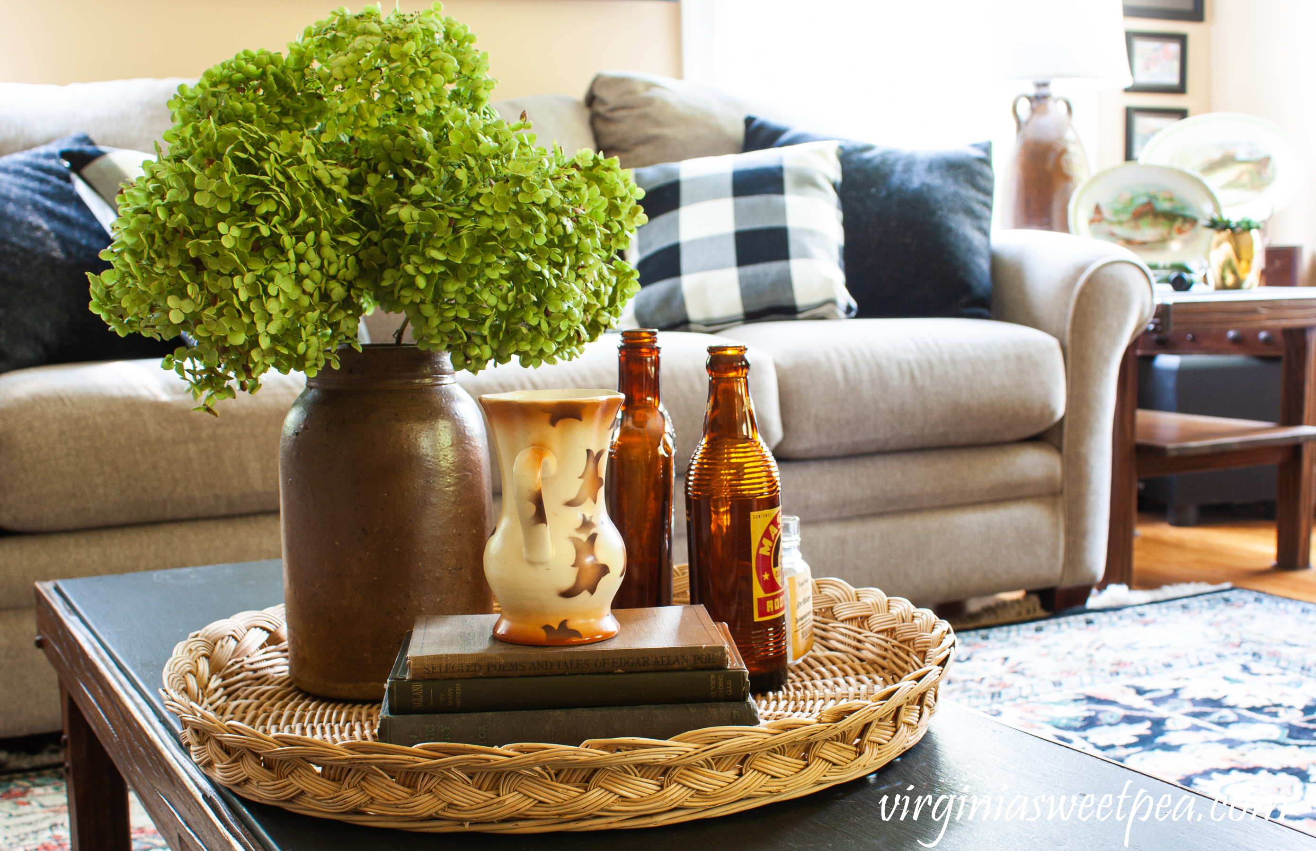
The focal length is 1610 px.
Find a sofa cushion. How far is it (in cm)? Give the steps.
Location: (910, 382)
Edge pixels: (717, 335), (1062, 382)
Apparent size = √((1062 - 717)² + (382 - 335)²) = 348 px
True size ≈ 49.8 cm
Distance = focal length · true size / apparent size = 1610 · 49.8 / 348 = 230.4 cm
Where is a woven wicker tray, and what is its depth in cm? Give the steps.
Location: (562, 783)
Edge pixels: (194, 750), (930, 717)
Apparent size = √((930 - 194)² + (750 - 717)²) = 737 px
True size ≈ 42.6 cm
Distance = focal length · true size / apparent size = 1610 · 42.6 / 737 = 93.1 cm
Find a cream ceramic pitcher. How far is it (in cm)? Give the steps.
Location: (553, 516)
Edge pixels: (550, 390), (555, 643)
Apparent size = √((555 - 550)² + (643 - 390)²) = 253 px
True size ≈ 15.4 cm
Distance = focal length · true size / apparent size = 1610 · 15.4 / 253 = 98.0 cm
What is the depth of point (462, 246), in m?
0.990
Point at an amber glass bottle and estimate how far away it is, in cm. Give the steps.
Location: (738, 522)
Edge pixels: (717, 345), (757, 691)
Apparent size = √((757 - 717)² + (691 - 345)²) = 348 px
True size ≈ 23.3 cm
Distance = focal length · true size / apparent size = 1610 · 23.3 / 348 = 107.8 cm
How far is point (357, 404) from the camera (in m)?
1.050
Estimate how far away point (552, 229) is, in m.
1.019
